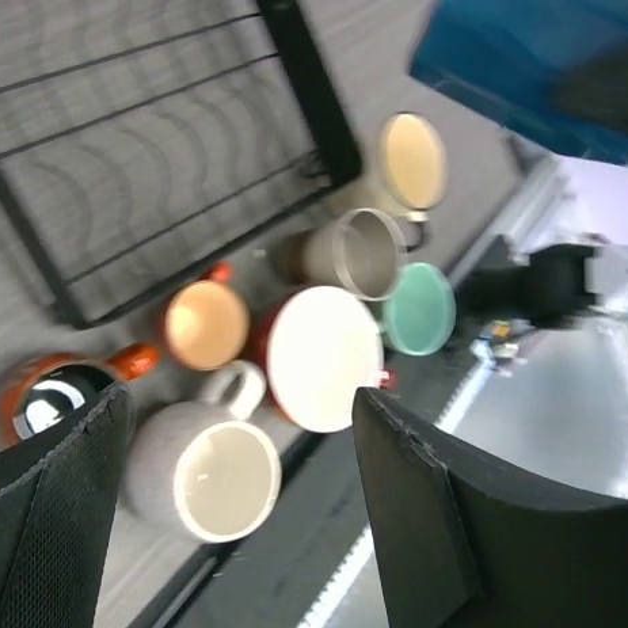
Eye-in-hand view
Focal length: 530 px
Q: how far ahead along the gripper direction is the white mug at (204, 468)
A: 0.103 metres
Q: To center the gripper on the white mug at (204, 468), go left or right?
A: left
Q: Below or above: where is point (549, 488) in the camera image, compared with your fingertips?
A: below
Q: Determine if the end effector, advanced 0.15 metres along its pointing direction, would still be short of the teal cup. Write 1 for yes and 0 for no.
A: 1
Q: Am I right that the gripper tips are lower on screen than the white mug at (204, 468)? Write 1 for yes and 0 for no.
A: 0
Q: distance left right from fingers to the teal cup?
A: 0.169 metres to the right
